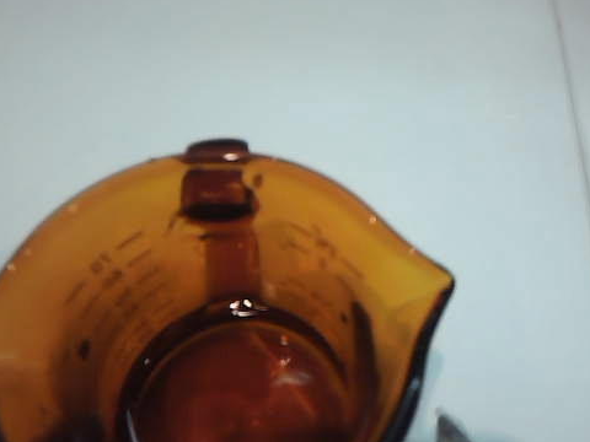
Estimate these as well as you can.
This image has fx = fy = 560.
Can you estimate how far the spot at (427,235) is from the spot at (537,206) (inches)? Around 1.4in
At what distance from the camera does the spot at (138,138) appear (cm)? Around 17.8cm
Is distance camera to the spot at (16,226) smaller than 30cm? Yes
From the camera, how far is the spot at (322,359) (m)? Around 0.119m
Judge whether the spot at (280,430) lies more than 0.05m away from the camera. Yes
